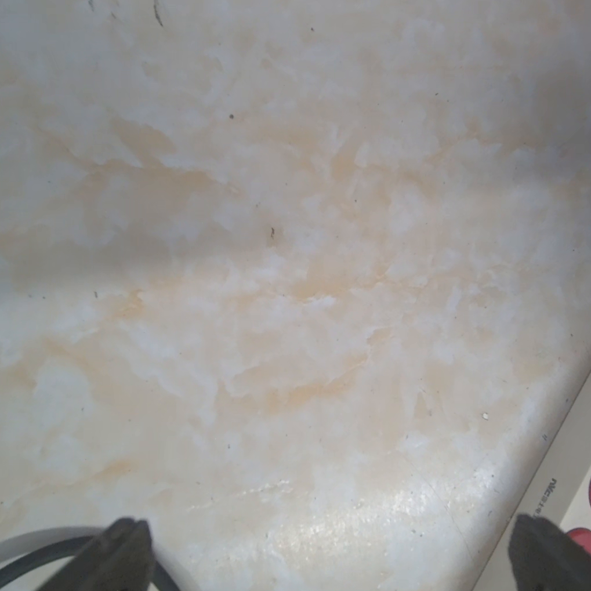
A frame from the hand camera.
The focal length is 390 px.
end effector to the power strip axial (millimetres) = 88
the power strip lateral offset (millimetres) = 152 right
